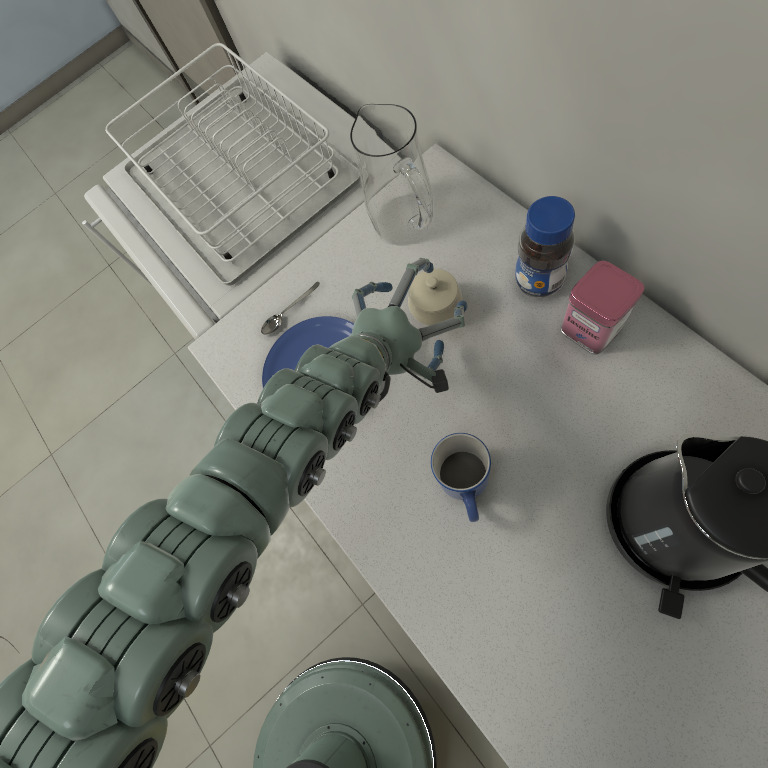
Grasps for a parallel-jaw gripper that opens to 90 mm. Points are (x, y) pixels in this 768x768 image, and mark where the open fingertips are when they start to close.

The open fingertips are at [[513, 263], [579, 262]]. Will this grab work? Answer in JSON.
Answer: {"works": false, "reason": "misses"}

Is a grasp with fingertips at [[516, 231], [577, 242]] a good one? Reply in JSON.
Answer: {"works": true}

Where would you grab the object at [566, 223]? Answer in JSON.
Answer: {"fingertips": [[518, 229], [578, 235]]}

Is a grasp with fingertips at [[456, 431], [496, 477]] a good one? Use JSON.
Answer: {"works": true}

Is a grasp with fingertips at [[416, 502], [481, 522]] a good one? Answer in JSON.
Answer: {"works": false, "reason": "off_balance"}

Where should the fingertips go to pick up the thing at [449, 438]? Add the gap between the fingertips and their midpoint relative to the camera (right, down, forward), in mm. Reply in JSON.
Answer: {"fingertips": [[427, 466], [491, 485]], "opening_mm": 90, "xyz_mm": [103, 126, 712]}

